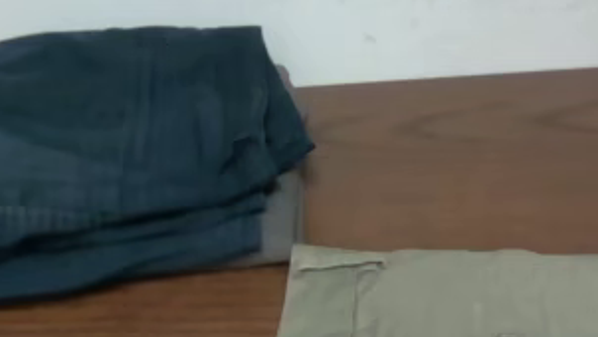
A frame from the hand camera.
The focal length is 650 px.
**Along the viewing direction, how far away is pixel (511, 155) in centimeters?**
47.5

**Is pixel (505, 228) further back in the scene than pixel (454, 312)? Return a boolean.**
true

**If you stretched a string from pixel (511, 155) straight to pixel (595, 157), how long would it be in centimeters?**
5.9

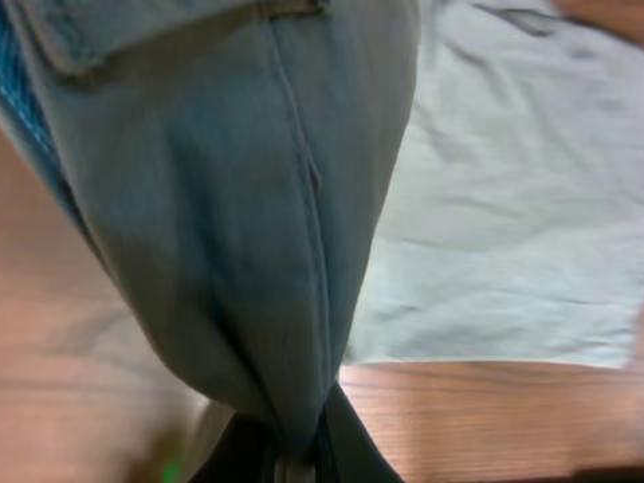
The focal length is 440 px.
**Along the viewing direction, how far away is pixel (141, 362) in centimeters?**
33.8

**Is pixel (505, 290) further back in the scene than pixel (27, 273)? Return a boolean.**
true

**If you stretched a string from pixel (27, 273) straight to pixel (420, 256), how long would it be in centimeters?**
30.0

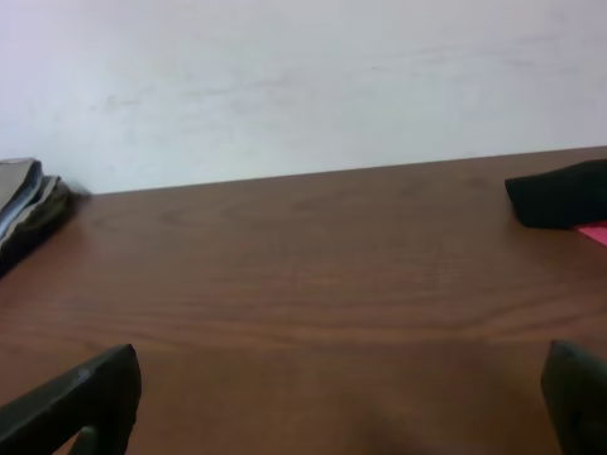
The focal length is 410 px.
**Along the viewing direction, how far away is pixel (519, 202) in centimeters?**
40.8

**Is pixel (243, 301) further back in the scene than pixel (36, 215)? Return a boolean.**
false

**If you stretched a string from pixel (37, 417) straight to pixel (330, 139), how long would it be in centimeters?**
53.5

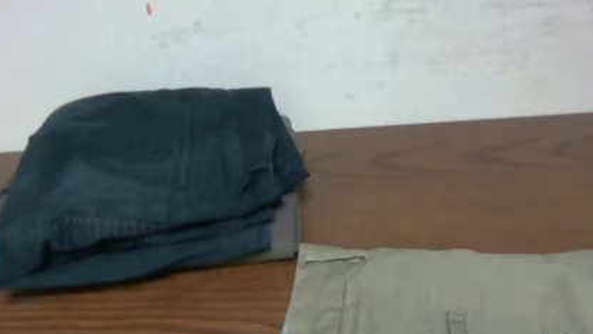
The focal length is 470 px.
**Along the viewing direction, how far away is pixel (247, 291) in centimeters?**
35.7

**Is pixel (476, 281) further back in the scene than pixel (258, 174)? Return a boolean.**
false

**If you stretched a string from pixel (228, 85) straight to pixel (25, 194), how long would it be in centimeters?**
26.6

